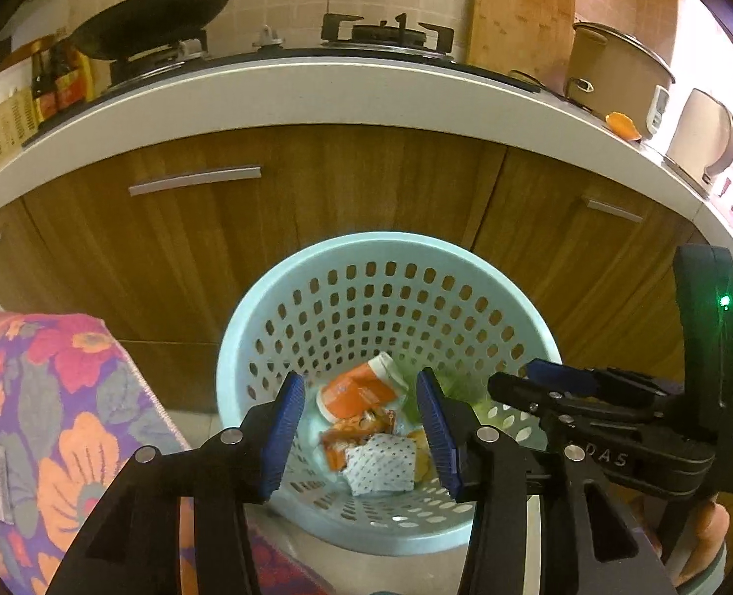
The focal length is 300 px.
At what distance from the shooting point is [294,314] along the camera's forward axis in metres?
0.28

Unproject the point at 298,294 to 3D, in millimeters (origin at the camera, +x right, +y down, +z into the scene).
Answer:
(-63, -3, 277)

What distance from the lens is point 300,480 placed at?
20.8 centimetres

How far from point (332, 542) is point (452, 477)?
11.6cm

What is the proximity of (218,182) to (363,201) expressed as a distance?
14.2cm

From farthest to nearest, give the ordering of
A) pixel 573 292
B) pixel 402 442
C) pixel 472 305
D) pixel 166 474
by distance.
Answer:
1. pixel 573 292
2. pixel 402 442
3. pixel 472 305
4. pixel 166 474

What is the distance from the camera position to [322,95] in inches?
7.35

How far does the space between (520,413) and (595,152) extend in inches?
10.81

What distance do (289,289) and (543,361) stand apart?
21.6cm

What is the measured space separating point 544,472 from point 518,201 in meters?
0.30

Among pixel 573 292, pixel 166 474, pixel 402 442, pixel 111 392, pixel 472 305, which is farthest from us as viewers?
pixel 573 292

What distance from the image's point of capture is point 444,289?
311 millimetres

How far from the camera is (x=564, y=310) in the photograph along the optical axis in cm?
47.1

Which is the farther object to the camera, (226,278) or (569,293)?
(569,293)

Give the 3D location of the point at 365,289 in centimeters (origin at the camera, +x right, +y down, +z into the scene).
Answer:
(-0.2, -0.8, 32.6)

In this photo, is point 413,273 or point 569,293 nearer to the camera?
point 413,273

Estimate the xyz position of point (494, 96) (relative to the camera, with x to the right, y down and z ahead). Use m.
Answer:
(0.105, -0.164, 0.189)

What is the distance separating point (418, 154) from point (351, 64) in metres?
0.10

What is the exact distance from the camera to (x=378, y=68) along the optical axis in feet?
0.57

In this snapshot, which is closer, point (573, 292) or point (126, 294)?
point (126, 294)

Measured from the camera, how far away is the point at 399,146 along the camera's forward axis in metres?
0.24

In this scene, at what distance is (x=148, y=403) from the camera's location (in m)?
0.12

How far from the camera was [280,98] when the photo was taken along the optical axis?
184mm
